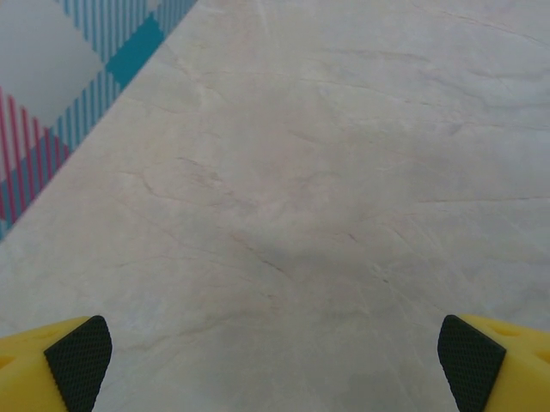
Of the spot at (x=511, y=131) and the spot at (x=443, y=327), the more remote from the camera is the spot at (x=511, y=131).
Compared with the spot at (x=198, y=283), the spot at (x=186, y=206) is farther from the lens by 2.8cm.
In camera coordinates, the spot at (x=198, y=214) has a depth of 20.6cm.
The distance between the lens and the spot at (x=235, y=367) is 15.7cm.
The estimated depth of the spot at (x=36, y=125) from the camera is 28.8cm.
